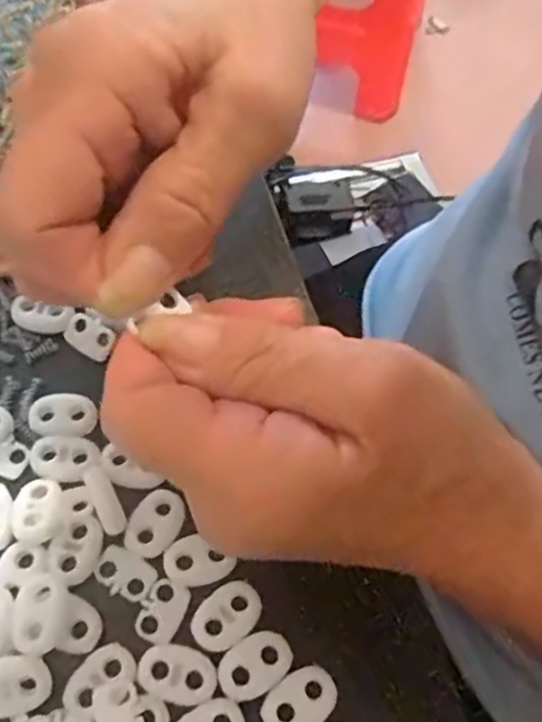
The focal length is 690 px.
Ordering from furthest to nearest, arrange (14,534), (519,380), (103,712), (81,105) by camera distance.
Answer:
(519,380), (14,534), (103,712), (81,105)

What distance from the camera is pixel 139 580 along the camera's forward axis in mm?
206

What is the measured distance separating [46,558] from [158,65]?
0.140 meters

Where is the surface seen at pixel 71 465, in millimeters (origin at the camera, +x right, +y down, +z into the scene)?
(-64, 34, 217)

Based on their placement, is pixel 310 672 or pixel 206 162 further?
pixel 310 672

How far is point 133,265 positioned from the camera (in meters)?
0.171

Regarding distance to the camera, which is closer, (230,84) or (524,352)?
(230,84)

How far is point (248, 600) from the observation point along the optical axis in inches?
8.01

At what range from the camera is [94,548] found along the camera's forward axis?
207mm

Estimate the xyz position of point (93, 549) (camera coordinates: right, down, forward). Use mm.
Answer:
(-55, 58, 207)

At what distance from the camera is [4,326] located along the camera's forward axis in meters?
0.244

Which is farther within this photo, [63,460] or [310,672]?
[63,460]

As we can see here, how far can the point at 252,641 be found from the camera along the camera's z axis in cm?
19.8

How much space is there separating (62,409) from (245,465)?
94 millimetres

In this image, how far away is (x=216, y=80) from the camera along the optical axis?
0.543 feet

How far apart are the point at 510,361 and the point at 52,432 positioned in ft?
0.640

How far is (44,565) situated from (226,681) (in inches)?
2.50

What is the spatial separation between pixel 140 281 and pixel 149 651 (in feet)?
0.351

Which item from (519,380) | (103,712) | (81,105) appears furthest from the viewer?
(519,380)

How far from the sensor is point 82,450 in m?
0.221

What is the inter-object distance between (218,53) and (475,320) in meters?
0.197

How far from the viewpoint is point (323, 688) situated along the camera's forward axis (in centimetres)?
19.4

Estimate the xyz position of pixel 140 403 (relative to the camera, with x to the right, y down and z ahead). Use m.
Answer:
(-0.031, 0.010, 0.163)
